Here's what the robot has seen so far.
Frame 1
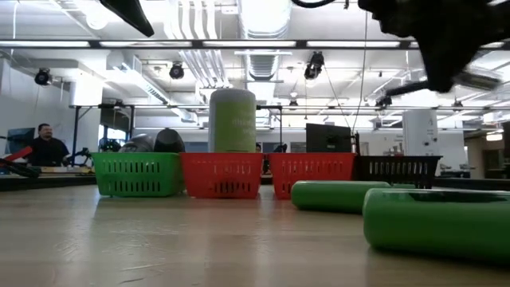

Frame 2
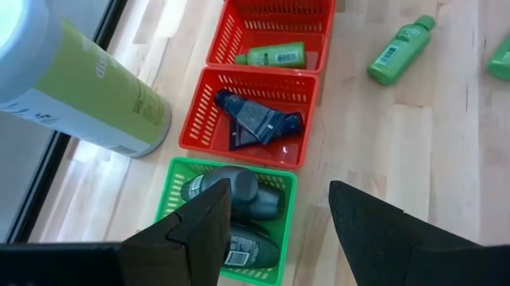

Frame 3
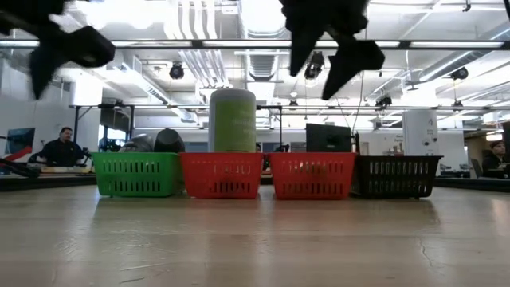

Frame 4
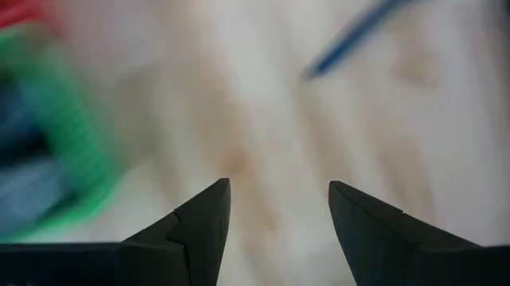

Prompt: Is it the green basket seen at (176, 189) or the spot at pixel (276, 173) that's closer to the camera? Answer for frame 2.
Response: The spot at pixel (276, 173).

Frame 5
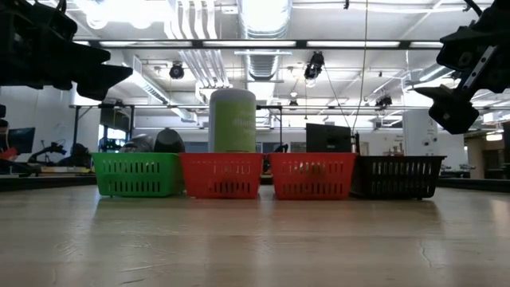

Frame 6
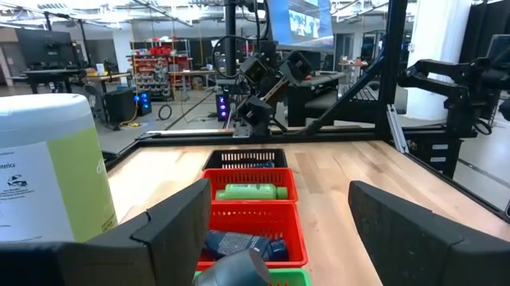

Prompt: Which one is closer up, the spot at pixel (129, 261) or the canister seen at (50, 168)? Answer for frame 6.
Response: The spot at pixel (129, 261).

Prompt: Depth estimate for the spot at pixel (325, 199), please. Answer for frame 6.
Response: Approximately 38.0 cm.

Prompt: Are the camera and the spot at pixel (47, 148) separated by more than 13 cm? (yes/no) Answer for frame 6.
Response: Yes.

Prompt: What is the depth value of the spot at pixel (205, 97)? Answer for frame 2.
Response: Approximately 34.4 cm.

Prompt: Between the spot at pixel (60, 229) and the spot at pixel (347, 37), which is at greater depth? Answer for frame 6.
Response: The spot at pixel (347, 37).

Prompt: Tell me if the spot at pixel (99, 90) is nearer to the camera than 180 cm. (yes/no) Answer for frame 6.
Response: No.

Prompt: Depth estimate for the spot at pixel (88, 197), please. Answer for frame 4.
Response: Approximately 16.1 cm.

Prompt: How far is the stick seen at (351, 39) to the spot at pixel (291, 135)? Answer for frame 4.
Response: Approximately 9.2 cm.

